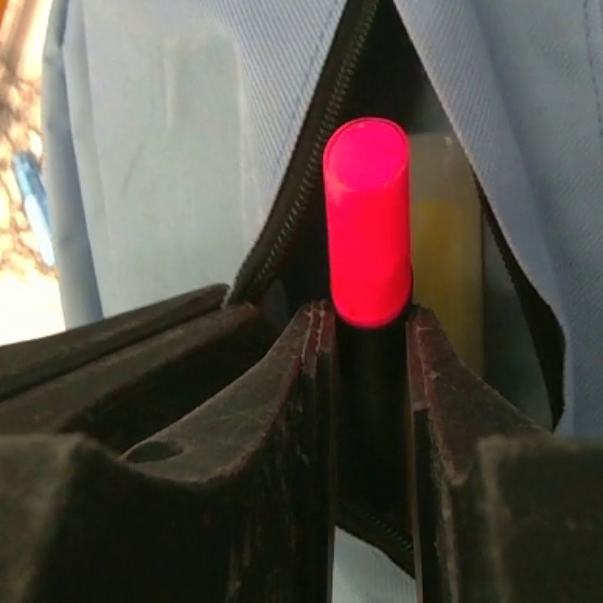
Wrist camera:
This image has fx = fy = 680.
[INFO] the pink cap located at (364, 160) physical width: 0.6 inches
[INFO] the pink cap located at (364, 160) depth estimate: 4.7 inches
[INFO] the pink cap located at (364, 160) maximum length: 1.6 inches
